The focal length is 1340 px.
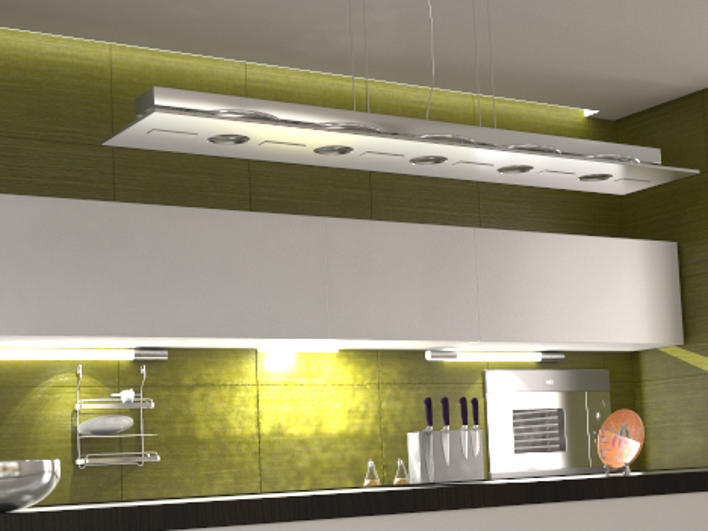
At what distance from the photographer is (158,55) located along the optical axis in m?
4.85

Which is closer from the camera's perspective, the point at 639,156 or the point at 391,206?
the point at 639,156

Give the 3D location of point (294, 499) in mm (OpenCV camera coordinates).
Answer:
(-126, 495, 2819)

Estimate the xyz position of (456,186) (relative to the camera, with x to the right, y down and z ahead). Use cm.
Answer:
(42, -32, 545)

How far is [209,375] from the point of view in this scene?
4.76 meters

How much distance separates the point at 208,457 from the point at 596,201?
7.07 feet

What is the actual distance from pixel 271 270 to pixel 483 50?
1136mm

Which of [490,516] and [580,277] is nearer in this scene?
[490,516]

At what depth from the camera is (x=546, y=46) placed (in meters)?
4.86

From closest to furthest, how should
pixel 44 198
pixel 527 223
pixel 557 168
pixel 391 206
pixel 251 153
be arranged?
pixel 251 153 → pixel 557 168 → pixel 44 198 → pixel 391 206 → pixel 527 223

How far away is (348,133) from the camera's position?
3.25 m

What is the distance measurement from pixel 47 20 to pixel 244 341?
122 cm

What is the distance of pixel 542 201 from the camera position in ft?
18.6

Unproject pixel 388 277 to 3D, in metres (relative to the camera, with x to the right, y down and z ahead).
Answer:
(0.12, 0.04, 4.81)

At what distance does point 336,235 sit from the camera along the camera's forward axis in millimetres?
4725

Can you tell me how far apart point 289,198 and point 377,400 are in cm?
83

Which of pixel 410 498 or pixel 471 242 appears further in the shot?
pixel 471 242

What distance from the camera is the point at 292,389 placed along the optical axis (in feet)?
16.2

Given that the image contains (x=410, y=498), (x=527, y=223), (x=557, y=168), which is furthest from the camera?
(x=527, y=223)

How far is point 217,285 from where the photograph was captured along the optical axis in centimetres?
446

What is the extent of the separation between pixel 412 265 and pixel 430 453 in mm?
721

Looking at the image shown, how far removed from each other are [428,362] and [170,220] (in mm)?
1335

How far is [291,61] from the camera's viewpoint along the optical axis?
16.2ft
